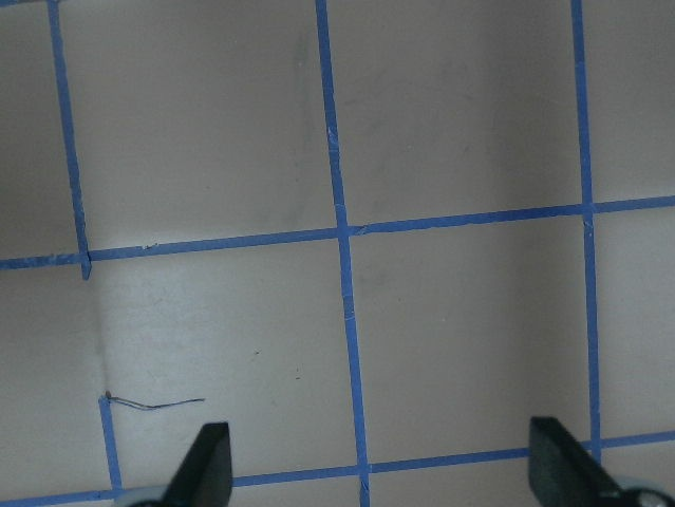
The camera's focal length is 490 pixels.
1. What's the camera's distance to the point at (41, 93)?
About 45.2cm
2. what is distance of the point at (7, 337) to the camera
About 47.3cm
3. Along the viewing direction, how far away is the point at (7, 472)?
About 48.6cm
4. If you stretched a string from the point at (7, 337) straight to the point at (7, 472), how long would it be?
About 13.8cm
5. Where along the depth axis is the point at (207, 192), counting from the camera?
About 46.4cm
